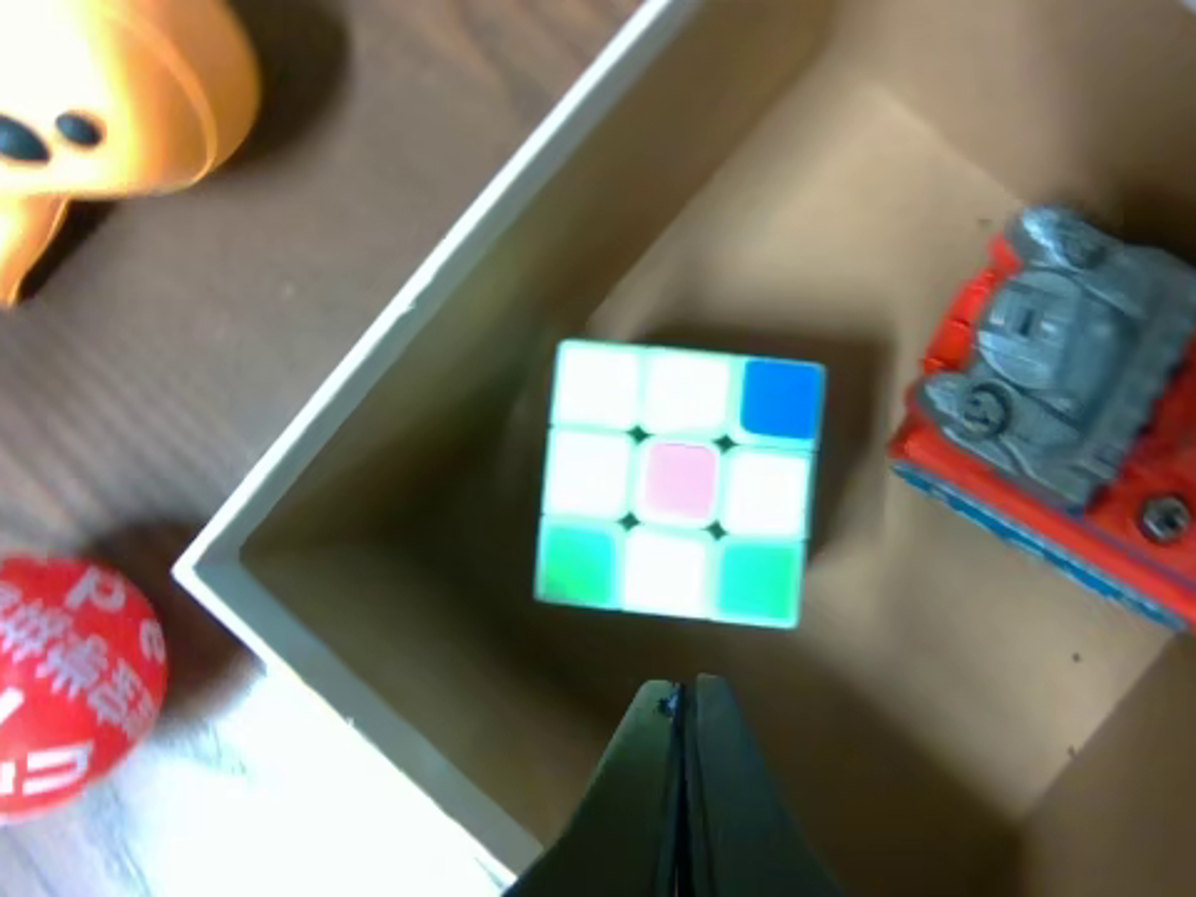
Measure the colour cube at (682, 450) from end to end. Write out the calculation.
True size ≈ 5.6 cm
Endpoints: (666, 614), (692, 351)
Size in the image = √((692 − 666)² + (614 − 351)²) = 264 px
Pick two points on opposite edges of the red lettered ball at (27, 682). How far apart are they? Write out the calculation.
True size ≈ 5.8 cm
Endpoints: (27, 559), (27, 813)
Size in the image = 813 − 559 = 254 px
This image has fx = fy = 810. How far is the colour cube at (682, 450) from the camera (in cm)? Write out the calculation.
Depth = focal length × true size ÷ size in the image = 810 × 5.6 ÷ 264 = 17.2 cm
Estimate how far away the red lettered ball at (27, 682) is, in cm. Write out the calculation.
Depth = focal length × true size ÷ size in the image = 810 × 5.8 ÷ 254 = 18.5 cm
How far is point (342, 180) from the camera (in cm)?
23.5
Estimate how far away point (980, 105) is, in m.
0.204
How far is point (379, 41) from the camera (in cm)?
23.5
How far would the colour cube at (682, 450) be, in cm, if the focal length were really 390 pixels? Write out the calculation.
Depth = focal length × true size ÷ size in the image = 390 × 5.6 ÷ 264 = 8.3 cm
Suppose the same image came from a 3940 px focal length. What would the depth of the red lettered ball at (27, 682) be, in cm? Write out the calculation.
Depth = focal length × true size ÷ size in the image = 3940 × 5.8 ÷ 254 = 90.0 cm
